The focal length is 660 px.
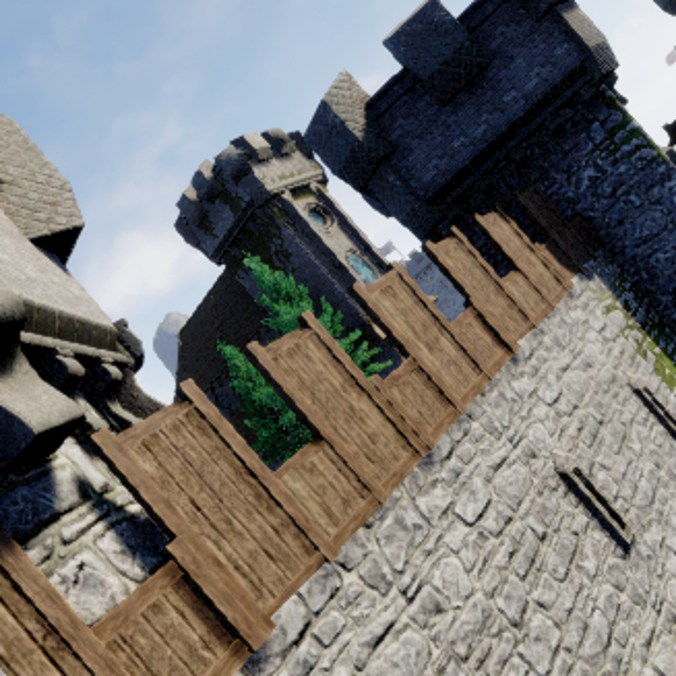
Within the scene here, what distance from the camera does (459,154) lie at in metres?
14.6

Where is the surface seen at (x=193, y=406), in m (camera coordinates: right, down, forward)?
(-1.31, 0.64, 6.53)

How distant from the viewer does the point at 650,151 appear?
46.0ft

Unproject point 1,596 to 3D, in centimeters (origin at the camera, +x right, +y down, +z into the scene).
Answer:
(-226, 177, 496)

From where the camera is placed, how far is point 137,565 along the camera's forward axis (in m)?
5.67

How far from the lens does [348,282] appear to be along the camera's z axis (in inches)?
1595

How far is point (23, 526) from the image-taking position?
5.29m

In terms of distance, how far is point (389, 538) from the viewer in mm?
6886

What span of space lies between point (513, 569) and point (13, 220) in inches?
280

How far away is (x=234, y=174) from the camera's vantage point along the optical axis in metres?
39.7

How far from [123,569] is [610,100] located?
13.7 m

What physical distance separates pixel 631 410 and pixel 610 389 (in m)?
0.54

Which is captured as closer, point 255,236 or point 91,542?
point 91,542

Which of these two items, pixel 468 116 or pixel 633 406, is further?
pixel 468 116

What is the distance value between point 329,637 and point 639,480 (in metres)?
6.34

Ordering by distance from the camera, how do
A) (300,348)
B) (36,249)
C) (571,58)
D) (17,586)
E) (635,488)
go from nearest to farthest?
(17,586)
(300,348)
(36,249)
(635,488)
(571,58)

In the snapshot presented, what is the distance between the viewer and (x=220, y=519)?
6050 millimetres

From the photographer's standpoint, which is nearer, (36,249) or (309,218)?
(36,249)

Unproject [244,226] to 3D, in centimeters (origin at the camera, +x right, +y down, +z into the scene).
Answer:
(-536, -683, 4169)

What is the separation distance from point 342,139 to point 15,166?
301 inches

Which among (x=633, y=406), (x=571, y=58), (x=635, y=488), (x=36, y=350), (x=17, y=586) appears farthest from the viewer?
(x=571, y=58)

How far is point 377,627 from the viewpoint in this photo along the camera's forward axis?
246 inches

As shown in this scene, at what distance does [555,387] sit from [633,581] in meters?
3.05
